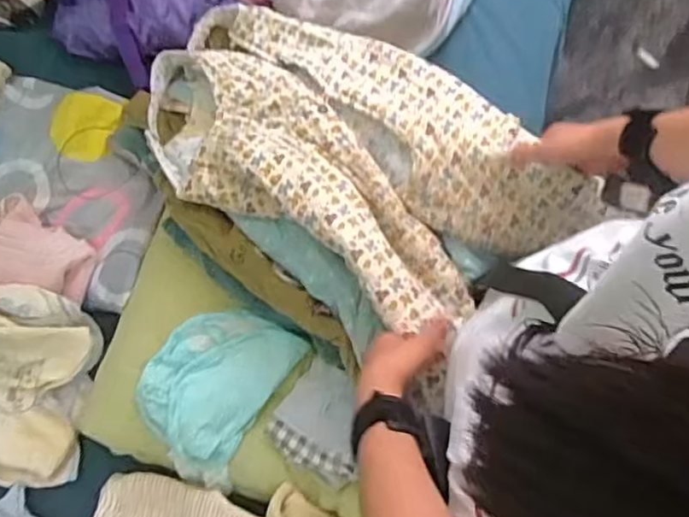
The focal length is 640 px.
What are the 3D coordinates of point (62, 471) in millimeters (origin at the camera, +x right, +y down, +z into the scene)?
(-338, 251, 806)

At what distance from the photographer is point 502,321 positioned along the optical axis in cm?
46.5

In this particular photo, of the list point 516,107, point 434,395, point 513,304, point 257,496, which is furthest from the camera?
point 516,107

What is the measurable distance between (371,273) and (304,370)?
0.641ft

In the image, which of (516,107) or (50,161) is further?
(516,107)

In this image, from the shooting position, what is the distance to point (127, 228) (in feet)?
2.719

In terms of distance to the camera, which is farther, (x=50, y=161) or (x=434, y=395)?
(x=50, y=161)

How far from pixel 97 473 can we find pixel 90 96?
49.3cm

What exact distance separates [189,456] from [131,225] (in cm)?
29.7

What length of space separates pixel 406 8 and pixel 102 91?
0.450 meters

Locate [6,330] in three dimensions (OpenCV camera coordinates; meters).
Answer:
(-0.406, 0.082, 0.793)

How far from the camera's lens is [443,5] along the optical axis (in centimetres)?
93.7

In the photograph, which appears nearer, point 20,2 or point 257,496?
point 257,496

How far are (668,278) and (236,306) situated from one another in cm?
56.1

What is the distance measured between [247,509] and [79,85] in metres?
0.614

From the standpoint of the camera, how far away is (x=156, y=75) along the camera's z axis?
2.671 ft

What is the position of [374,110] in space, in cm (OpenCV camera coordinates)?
(3.5, -17.3, 72.7)

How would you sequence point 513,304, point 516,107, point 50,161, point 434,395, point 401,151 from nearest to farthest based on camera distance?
point 513,304
point 434,395
point 401,151
point 50,161
point 516,107

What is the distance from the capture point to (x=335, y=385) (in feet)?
2.483

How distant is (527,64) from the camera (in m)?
0.999

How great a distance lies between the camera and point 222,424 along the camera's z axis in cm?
74.2

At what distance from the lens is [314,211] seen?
0.657m

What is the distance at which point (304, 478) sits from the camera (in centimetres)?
75.1
